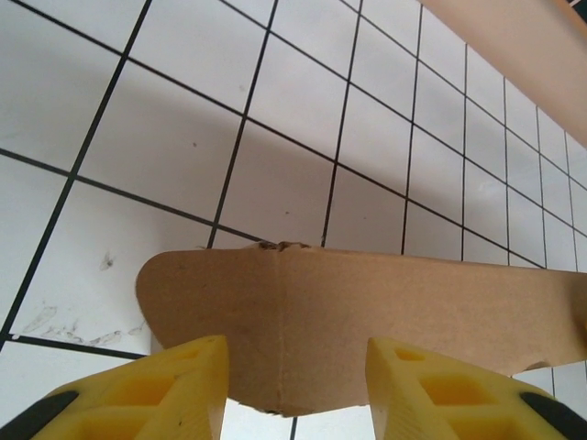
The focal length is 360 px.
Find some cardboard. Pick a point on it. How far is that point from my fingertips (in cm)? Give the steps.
Where the fingertips would meet: at (297, 354), depth: about 9.4 cm
Cardboard: at (298, 309), depth: about 11.8 cm
Ahead = object depth - fingertip depth = 11.8 - 9.4 = 2.4 cm
Right of the fingertips: about 0.1 cm
Down from the fingertips: about -0.6 cm
Distance = sqrt(ahead^2 + right^2 + down^2) = sqrt(2.4^2 + 0.1^2 + (-0.6)^2) = 2.5 cm
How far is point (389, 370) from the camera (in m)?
0.074
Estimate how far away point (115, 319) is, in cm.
22.8
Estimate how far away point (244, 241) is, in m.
0.286
